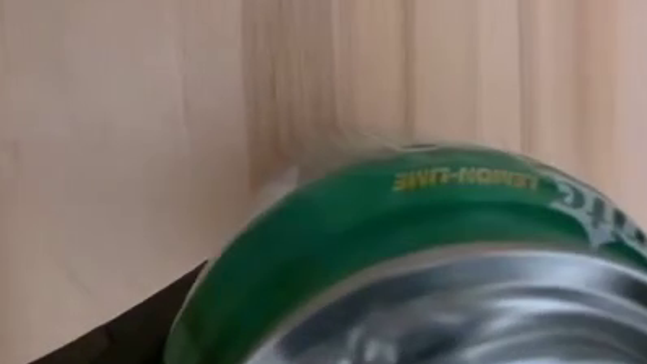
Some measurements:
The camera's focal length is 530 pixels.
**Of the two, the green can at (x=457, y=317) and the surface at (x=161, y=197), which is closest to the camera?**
the green can at (x=457, y=317)

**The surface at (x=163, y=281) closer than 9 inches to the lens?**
yes

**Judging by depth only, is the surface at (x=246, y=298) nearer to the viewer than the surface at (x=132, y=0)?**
yes

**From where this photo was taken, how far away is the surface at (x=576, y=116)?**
6.7 inches

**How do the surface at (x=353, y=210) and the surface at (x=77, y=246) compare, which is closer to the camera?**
the surface at (x=353, y=210)

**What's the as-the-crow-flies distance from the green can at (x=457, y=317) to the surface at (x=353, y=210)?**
0.8 inches

